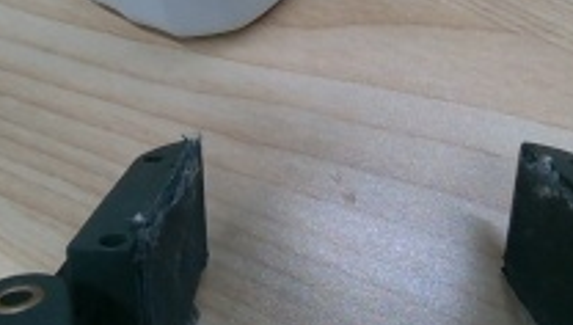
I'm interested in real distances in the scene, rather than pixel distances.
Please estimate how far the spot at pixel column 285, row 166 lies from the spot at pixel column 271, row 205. Around 0.9 centimetres
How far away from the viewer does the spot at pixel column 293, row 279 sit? Around 10.5 centimetres
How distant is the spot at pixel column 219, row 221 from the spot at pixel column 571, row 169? Around 6.1 centimetres
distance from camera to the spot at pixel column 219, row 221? Around 11.1 centimetres
